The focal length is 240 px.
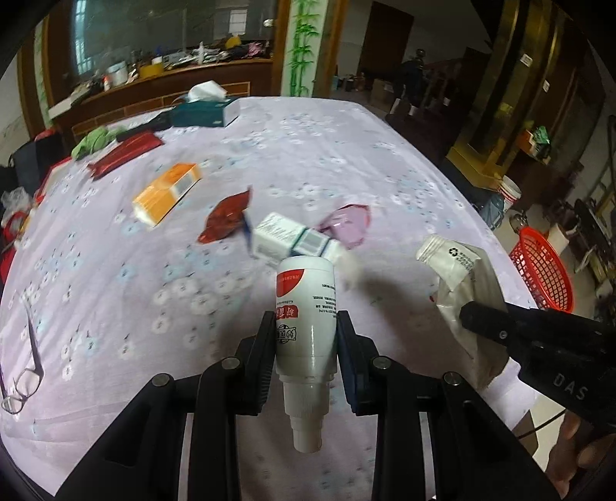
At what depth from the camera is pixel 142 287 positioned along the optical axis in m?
0.207

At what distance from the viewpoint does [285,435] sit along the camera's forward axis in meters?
0.147

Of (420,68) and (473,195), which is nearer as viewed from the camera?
(473,195)

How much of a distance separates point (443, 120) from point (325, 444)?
11.084 feet

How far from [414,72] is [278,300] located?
3.298 meters

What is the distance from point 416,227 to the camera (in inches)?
12.25

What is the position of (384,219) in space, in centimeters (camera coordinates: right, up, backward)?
(10.7, 5.1, -31.2)

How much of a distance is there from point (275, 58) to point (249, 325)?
3.662 ft

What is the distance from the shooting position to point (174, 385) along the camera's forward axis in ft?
0.214

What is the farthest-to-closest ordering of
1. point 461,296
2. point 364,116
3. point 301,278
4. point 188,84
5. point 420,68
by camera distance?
point 420,68 > point 188,84 > point 364,116 > point 461,296 > point 301,278

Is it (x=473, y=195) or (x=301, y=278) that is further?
(x=473, y=195)

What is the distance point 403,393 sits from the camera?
0.201 ft

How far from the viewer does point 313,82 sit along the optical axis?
3.382ft

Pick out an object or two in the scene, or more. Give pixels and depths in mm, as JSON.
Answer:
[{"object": "white bottle", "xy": [305, 308], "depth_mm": 104}]

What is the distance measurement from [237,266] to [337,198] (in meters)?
0.172

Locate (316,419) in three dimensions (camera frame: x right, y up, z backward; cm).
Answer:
(0.5, -7.7, -9.3)

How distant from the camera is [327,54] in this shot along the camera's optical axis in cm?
83.4

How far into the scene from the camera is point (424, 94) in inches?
94.26
